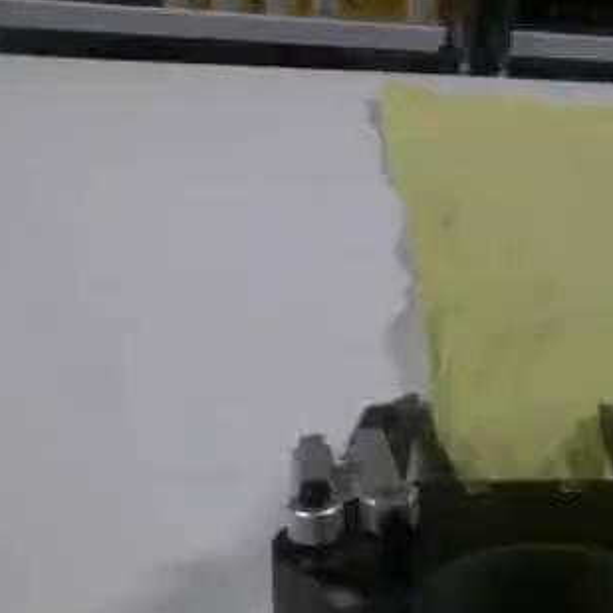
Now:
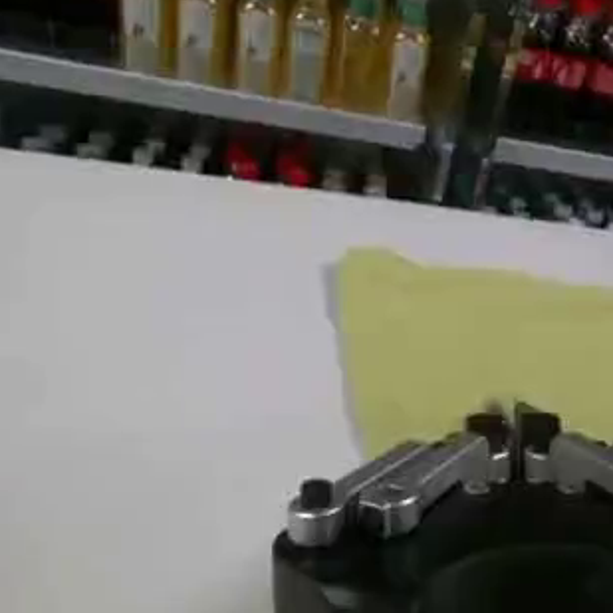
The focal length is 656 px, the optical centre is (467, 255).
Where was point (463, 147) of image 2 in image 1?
[481, 45]
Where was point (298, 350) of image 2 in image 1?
[326, 176]
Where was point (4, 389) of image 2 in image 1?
[113, 204]
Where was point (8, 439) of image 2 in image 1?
[121, 230]
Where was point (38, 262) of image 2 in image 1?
[121, 132]
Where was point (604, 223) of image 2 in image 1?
out of view
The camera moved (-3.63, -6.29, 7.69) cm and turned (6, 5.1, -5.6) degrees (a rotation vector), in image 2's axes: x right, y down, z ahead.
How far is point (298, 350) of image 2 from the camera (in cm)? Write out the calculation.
Same point in image 1: (326, 176)
Lens distortion: small
With the camera's turn undone = (326, 176) rotated by (-6, -5.1, 5.6) degrees = (270, 228)
Parallax in y = 228 - 350 = -122 px
Pixels from centre = 228 - 255 = -27 px
Depth = (focal length · move down - pixels from centre · move ahead) / parallax = (656 · (-6.29) - (-27) · 7.69) / (-122) = (-4126.24 - (-207.63)) / (-122) = -3918.61 / (-122) = 32.1 cm
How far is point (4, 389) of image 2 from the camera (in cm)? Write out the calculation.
Same point in image 1: (113, 204)
Lens distortion: small
With the camera's turn undone = (113, 204) rotated by (-6, -5.1, 5.6) degrees = (40, 233)
Parallax in y = 233 - 389 = -156 px
Pixels from centre = 233 - 255 = -22 px
Depth = (focal length · move down - pixels from centre · move ahead) / parallax = (656 · (-6.29) - (-22) · 7.69) / (-156) = (-4126.24 - (-169.18)) / (-156) = -3957.06 / (-156) = 25.4 cm
